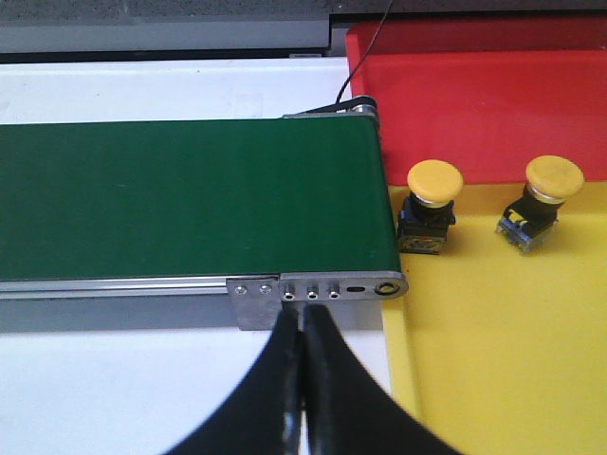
<question>Measure the width of the yellow button @ column 432, row 179 from the image.</question>
<answer>3.6 centimeters</answer>
<question>Report the depth value at the yellow tray @ column 496, row 334.</question>
<answer>33.3 centimeters</answer>
<question>How far away from the viewer does the red plastic tray @ column 481, row 94 sit?</question>
<answer>50.6 centimeters</answer>
<question>Roughly how far is the yellow tray @ column 496, row 334 from the red plastic tray @ column 481, row 94 in the actual scene?</question>
<answer>28.2 centimeters</answer>
